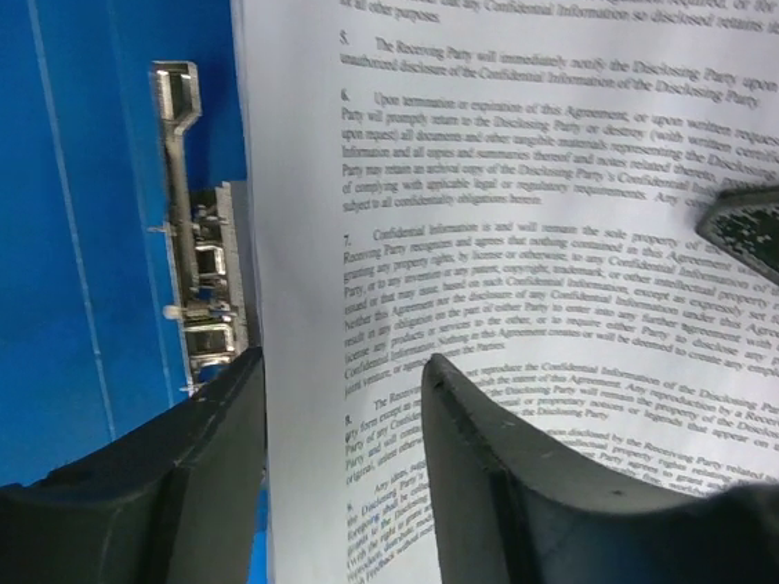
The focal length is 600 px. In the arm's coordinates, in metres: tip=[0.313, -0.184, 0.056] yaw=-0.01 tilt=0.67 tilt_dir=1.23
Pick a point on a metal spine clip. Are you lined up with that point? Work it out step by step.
Metal spine clip: pixel (207, 311)
Where the gripper would land, going straight down: (322, 341)
Offset right in the image ≈ -0.031 m
Offset up in the image ≈ 0.009 m
Image right, in the arm's axes = (cos(yaw), sin(yaw)) = (cos(-0.01), sin(-0.01)) = (1.000, -0.010)
Image up, in the arm's axes = (-sin(yaw), cos(yaw)) = (0.010, 1.000)
Move = offset right * image right + offset up * image up = -0.031 * (1.000, -0.010) + 0.009 * (0.010, 1.000) = (-0.031, 0.009) m
Target = tip + move = (0.313, -0.184) + (-0.031, 0.009) = (0.282, -0.175) m
Distance to move = sqrt((-0.031)^2 + 0.009^2) = 0.032 m
Lined up (within 0.02 m)? 0.032 >= 0.02, so no
